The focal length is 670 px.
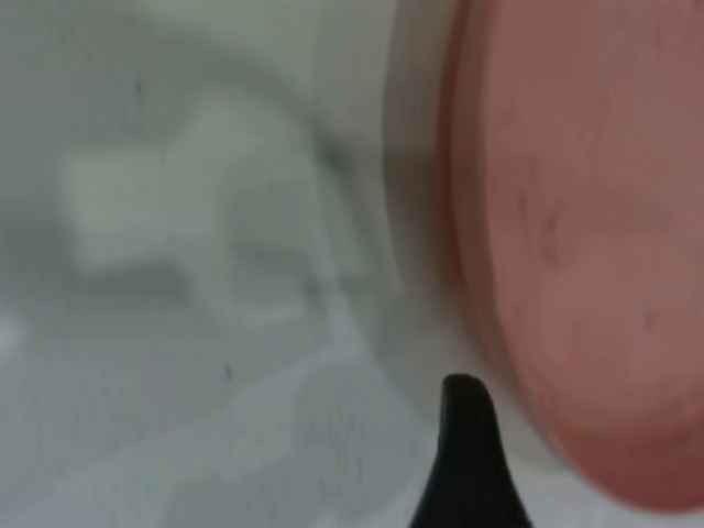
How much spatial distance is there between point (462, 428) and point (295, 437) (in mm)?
32

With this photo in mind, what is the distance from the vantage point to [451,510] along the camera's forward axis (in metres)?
0.085

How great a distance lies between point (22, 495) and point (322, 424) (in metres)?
0.049

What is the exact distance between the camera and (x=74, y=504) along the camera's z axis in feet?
0.351

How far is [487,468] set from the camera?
95 millimetres

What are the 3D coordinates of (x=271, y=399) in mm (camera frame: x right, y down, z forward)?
(-15, 22, 118)

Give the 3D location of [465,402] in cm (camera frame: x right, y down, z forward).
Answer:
(1.8, 2.2, 11.2)

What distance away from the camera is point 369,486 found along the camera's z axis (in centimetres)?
13.1

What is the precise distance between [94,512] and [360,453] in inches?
1.84

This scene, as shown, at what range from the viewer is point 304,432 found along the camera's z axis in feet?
0.397

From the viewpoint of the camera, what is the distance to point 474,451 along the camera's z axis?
98 millimetres

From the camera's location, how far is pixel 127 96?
0.100 m

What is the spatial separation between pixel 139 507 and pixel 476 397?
0.058 metres

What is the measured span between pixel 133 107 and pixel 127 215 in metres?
0.016

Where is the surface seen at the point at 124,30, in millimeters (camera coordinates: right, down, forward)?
(-34, -35, 98)

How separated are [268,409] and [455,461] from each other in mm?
37

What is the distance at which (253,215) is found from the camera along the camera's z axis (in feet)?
0.368

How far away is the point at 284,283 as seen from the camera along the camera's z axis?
117 mm
